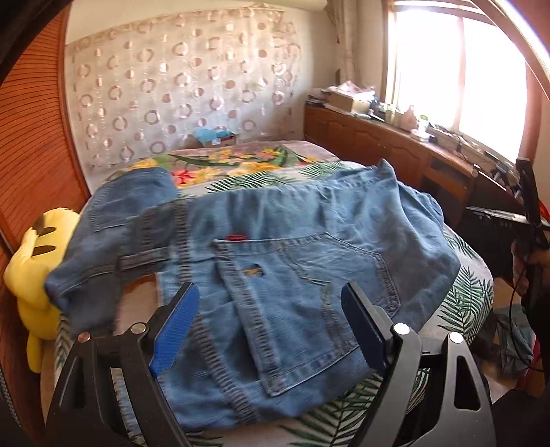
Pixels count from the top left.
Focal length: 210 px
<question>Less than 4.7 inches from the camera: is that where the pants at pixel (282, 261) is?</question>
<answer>No</answer>
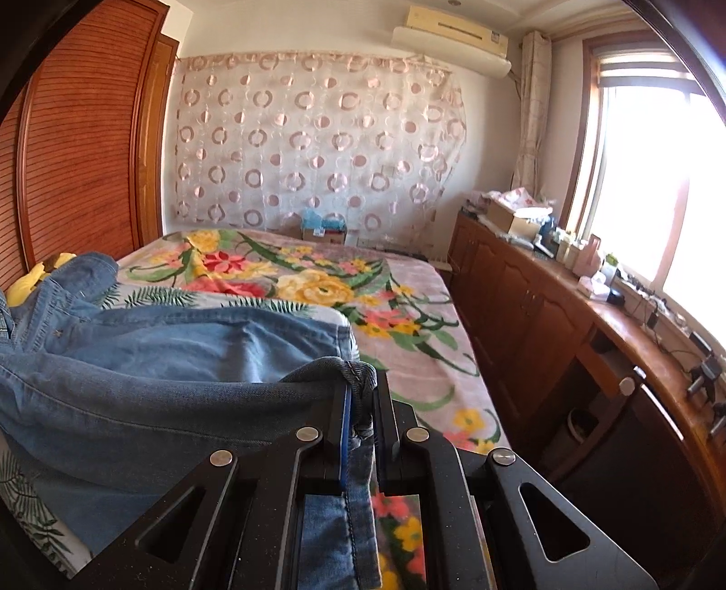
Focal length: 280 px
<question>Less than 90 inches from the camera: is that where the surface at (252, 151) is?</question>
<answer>Yes</answer>
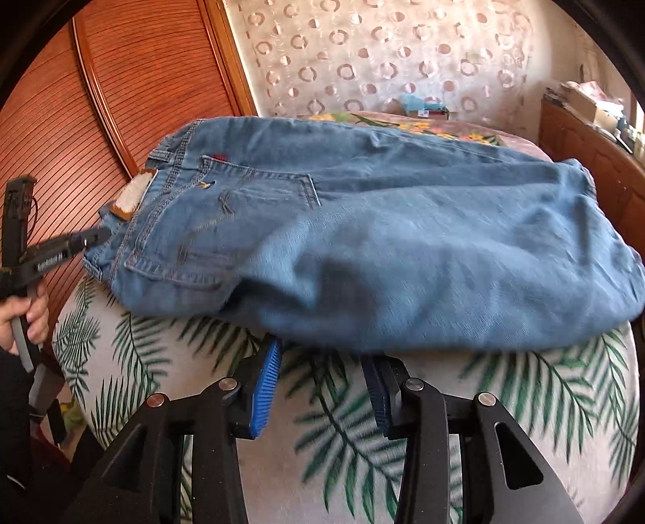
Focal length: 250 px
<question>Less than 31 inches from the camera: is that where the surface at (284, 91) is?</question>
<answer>No</answer>
